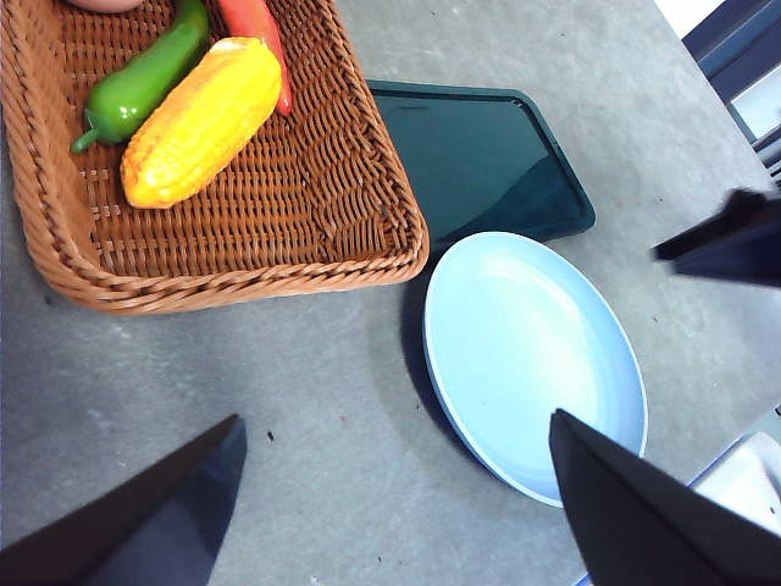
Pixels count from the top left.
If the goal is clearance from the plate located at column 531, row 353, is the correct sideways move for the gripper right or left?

left

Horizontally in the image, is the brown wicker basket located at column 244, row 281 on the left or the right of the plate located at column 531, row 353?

left

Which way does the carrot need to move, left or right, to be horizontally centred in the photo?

right

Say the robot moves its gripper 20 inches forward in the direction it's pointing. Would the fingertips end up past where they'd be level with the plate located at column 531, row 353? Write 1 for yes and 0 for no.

1

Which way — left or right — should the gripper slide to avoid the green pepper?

right

